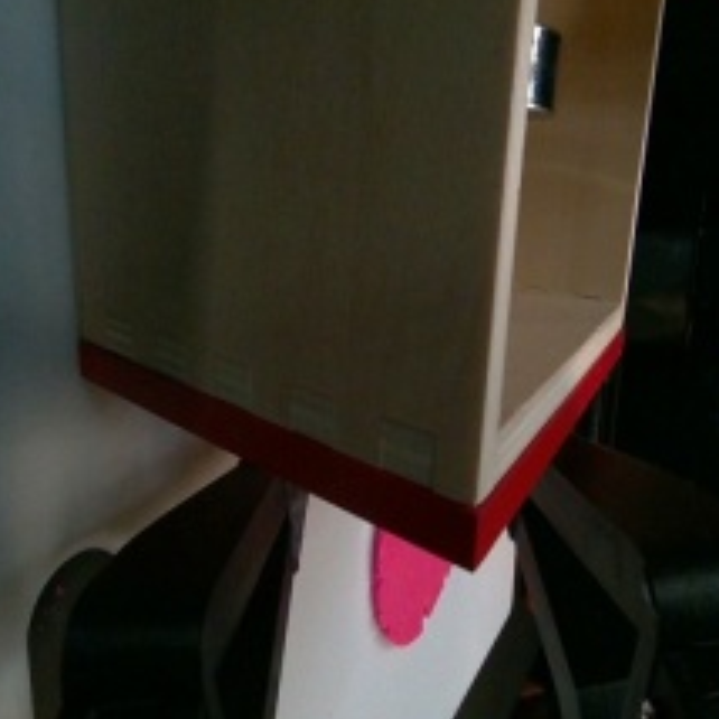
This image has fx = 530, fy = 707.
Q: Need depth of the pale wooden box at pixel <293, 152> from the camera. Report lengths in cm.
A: The depth is 6.7 cm.
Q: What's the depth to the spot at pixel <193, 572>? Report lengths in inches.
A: Approximately 3.1 in.
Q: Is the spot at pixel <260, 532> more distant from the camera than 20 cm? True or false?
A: False.
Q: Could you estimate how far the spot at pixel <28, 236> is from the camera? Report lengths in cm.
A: Somewhere near 8.7 cm.
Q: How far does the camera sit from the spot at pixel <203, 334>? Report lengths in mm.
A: Close to 80 mm.
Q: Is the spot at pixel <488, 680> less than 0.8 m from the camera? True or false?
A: True.
